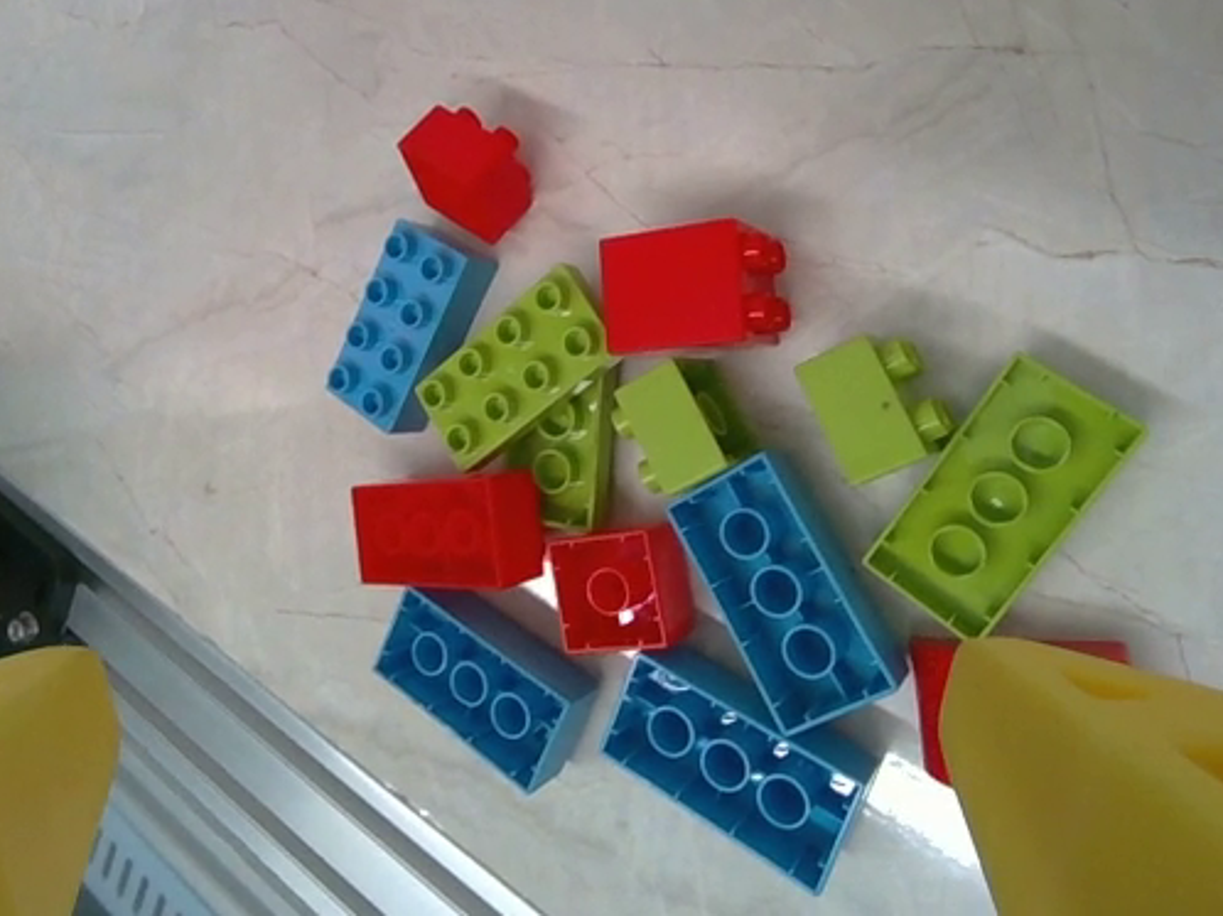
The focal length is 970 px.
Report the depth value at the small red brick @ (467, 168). Maybe 28.5 centimeters.
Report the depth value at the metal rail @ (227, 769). Maybe 36.7 centimeters.
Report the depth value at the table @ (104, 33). Maybe 43.2 centimeters.
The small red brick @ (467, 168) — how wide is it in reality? About 4.3 centimeters.
